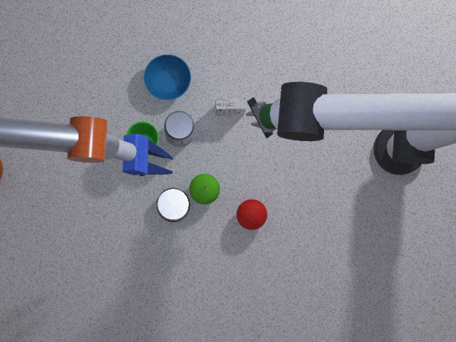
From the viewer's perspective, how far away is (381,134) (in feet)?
8.01

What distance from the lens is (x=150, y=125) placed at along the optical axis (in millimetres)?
2359

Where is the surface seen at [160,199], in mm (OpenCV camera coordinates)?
(-169, 73, 2391)

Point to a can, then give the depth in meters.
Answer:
[179,129], 2.342 meters

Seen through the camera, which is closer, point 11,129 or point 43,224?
point 11,129

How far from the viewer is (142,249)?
7.895 feet

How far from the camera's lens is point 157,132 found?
2353 millimetres

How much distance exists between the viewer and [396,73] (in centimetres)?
250.2

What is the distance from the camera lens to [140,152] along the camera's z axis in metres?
2.06

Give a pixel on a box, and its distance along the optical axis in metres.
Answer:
[230, 106], 2.384 metres

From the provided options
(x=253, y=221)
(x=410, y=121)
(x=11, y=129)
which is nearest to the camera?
(x=11, y=129)

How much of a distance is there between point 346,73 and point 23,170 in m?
0.87

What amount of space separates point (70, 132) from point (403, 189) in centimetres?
96.2

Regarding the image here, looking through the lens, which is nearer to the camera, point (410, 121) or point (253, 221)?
point (410, 121)

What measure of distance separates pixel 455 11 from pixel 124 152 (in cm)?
105.1

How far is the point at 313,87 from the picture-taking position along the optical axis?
203.3 cm

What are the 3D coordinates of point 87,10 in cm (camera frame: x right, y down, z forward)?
(-36.6, -42.0, 248.8)

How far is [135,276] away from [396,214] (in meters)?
0.69

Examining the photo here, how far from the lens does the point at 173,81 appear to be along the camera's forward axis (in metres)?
2.47
